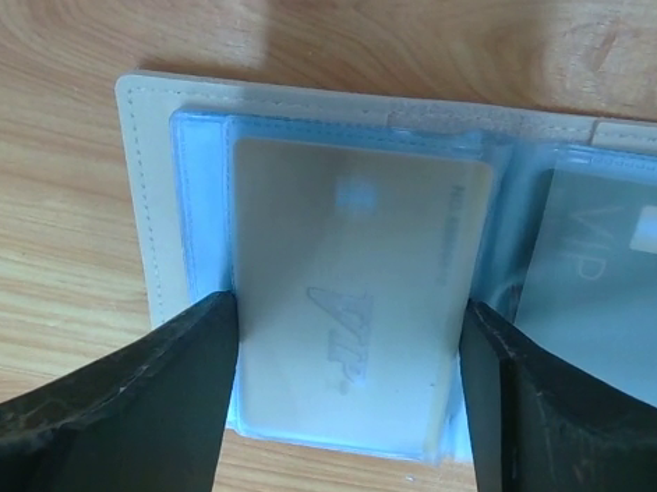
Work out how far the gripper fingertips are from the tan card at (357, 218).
The gap is 0.029m.

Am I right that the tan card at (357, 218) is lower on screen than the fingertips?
No.

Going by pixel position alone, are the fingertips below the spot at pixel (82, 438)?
No.

